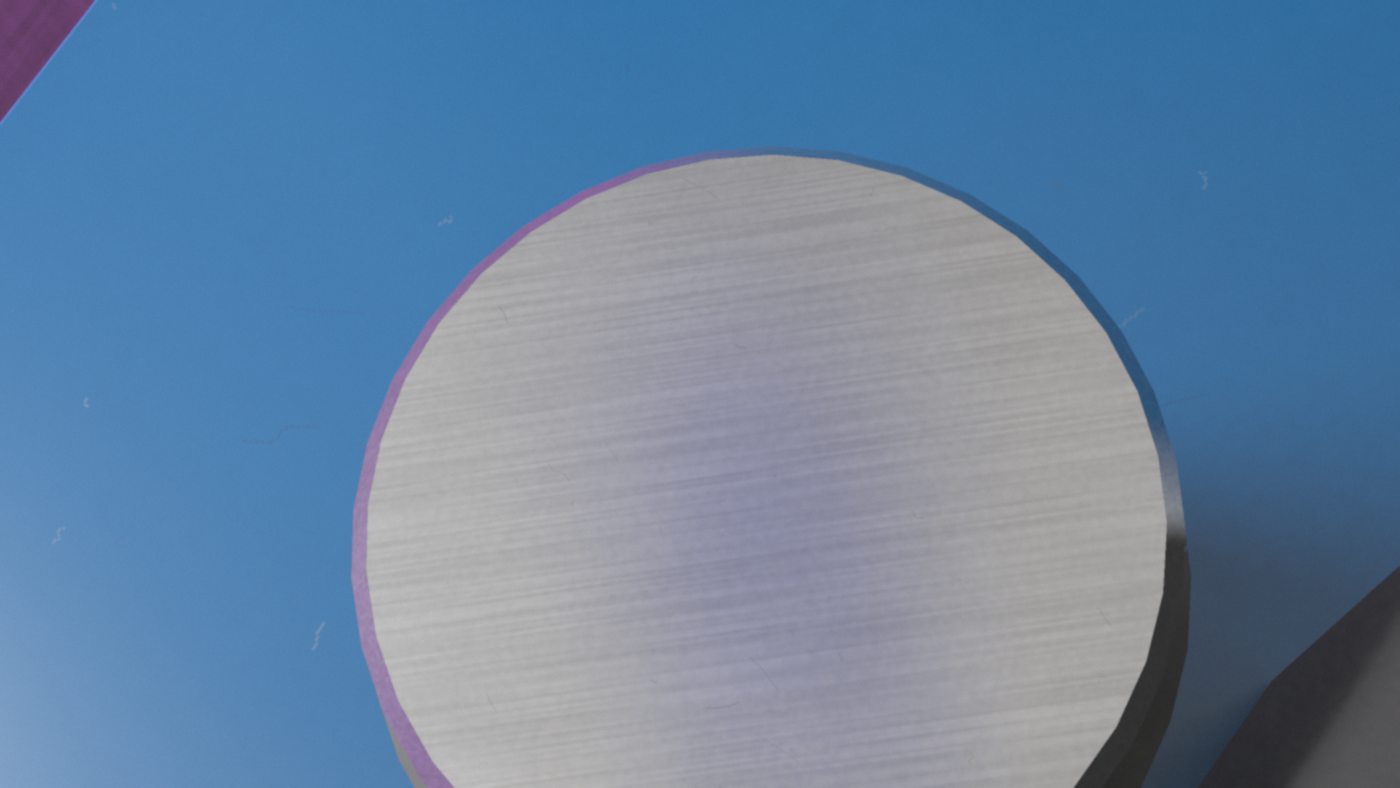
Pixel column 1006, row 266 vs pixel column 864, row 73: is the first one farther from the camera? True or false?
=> false
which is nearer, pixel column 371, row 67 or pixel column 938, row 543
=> pixel column 938, row 543
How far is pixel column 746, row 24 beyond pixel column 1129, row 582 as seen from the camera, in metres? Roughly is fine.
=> 0.17
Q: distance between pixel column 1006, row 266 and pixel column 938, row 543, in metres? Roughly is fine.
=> 0.03
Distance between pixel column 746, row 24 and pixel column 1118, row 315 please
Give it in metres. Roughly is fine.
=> 0.09
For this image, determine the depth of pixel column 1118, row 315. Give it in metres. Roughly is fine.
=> 0.30
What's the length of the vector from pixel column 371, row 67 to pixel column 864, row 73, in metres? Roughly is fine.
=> 0.09
